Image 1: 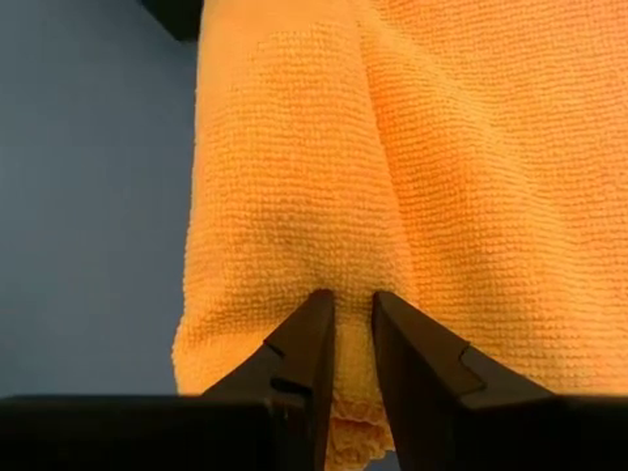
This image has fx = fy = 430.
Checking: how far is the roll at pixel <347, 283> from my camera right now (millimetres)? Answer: 105 mm
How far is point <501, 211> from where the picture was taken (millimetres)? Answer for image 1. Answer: 115 mm
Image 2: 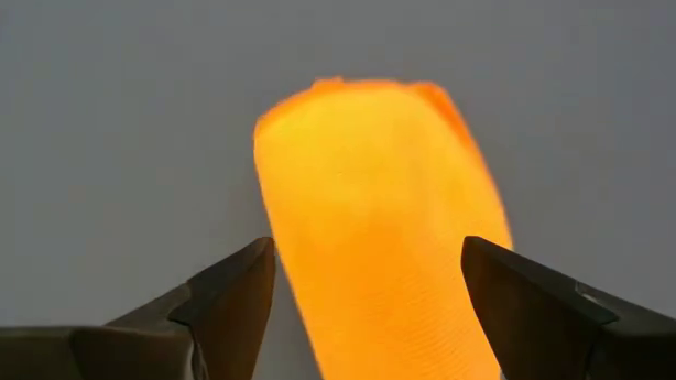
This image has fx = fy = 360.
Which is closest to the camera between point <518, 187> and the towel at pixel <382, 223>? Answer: the towel at pixel <382, 223>
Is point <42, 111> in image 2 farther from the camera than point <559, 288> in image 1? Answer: yes
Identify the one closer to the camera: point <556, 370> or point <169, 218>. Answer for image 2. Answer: point <556, 370>
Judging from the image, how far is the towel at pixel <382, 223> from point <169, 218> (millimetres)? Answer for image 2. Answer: 98 mm
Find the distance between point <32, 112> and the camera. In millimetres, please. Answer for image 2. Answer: 166 mm
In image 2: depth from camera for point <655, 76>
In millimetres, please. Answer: 171 mm
